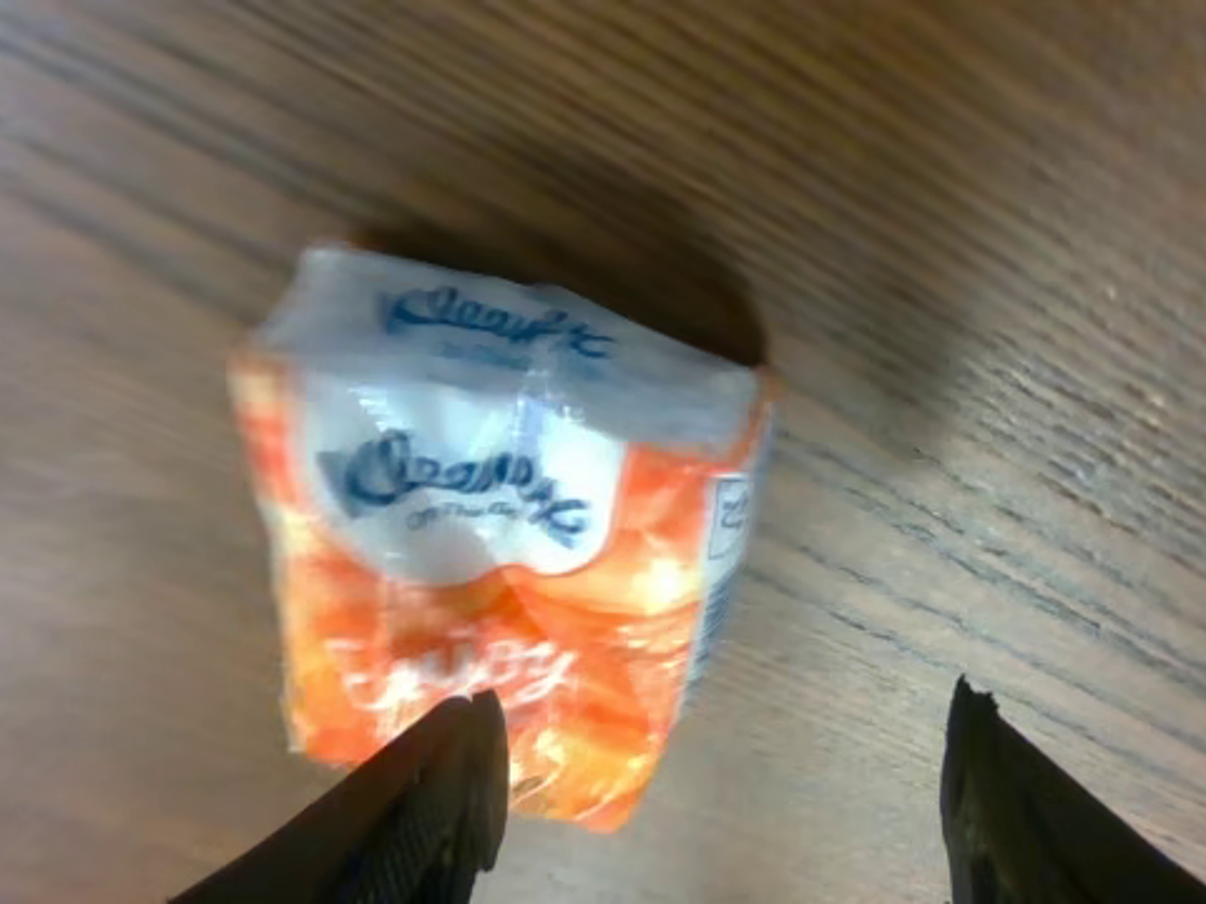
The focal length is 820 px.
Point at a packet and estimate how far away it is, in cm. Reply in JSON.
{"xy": [503, 448], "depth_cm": 8.2}
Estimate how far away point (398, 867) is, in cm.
6.8
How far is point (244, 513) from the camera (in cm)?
12.4
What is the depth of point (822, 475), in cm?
10.7
